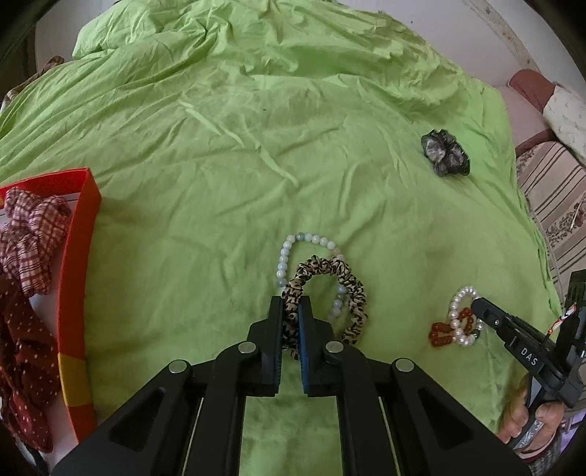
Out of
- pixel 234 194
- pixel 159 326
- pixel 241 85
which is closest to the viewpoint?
pixel 159 326

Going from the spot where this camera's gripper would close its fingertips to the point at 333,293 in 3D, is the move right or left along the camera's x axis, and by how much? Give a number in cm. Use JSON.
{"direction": "right", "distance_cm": 2.6}

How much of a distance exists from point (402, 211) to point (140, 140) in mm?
256

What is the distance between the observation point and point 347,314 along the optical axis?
13.2 centimetres

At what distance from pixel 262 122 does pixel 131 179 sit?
13.7 centimetres

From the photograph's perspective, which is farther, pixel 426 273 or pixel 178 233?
pixel 426 273

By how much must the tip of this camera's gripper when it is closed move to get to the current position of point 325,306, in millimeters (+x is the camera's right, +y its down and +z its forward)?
(21, 2, 0)

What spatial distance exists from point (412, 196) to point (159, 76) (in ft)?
1.217

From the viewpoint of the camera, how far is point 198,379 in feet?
0.214

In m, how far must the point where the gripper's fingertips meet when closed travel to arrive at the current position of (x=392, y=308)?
0.070

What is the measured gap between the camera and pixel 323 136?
22.2 centimetres

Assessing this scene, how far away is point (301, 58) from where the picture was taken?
0.260 metres

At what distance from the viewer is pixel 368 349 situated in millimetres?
121

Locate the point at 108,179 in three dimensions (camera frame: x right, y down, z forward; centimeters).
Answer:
(-14.4, -5.2, 12.9)

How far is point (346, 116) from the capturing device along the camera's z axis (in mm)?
264

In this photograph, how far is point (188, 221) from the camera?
134 mm

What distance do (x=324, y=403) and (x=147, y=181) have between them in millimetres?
188

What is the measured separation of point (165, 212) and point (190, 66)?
0.278 m

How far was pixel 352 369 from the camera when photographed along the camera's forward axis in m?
0.066

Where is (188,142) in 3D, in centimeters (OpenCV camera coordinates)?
(-8.9, -8.8, 16.6)

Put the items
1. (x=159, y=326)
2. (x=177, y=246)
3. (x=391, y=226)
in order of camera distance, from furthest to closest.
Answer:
(x=391, y=226) > (x=177, y=246) > (x=159, y=326)

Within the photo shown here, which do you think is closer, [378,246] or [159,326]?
[159,326]

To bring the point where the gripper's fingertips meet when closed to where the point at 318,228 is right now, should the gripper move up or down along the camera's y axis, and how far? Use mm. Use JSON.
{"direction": "up", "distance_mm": 47}

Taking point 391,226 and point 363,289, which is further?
point 391,226

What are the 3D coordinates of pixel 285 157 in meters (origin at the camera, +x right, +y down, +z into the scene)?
(-0.005, -0.076, 0.187)

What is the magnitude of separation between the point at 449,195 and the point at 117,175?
0.385 m

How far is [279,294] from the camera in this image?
127 millimetres
